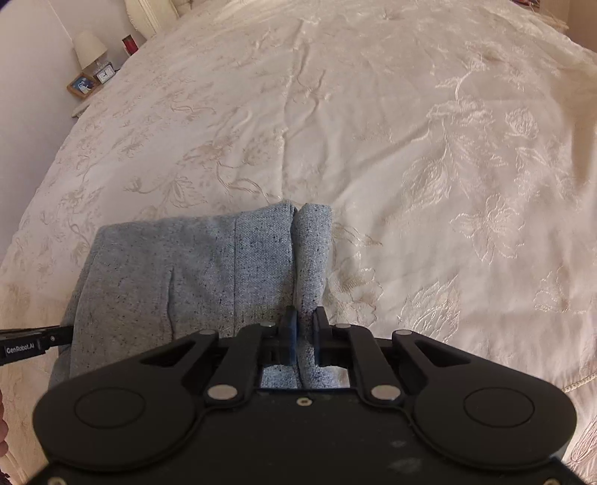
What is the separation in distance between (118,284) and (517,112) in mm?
495

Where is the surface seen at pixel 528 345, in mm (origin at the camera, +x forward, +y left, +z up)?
(168, -185, -80)

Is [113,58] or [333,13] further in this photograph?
[113,58]

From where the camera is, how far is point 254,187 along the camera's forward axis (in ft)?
0.938

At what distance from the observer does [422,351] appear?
8.1 cm

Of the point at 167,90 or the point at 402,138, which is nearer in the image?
the point at 402,138

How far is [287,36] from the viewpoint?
521 mm

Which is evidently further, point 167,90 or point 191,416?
point 167,90

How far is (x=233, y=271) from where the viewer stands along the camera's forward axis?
172 mm

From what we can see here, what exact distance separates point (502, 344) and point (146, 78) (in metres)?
1.023

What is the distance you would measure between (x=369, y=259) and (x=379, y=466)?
204 millimetres

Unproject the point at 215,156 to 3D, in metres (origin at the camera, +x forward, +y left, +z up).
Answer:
(0.327, 0.117, 0.120)

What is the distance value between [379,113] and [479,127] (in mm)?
126

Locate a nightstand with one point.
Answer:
(81, 108)

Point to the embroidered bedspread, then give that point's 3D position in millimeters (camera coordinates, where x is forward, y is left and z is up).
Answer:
[410,130], at (279, -116, 135)

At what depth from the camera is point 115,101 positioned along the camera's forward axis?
0.633 meters

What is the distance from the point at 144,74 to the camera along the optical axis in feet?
2.233

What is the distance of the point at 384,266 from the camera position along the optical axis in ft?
0.748

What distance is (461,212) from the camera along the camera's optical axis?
230mm
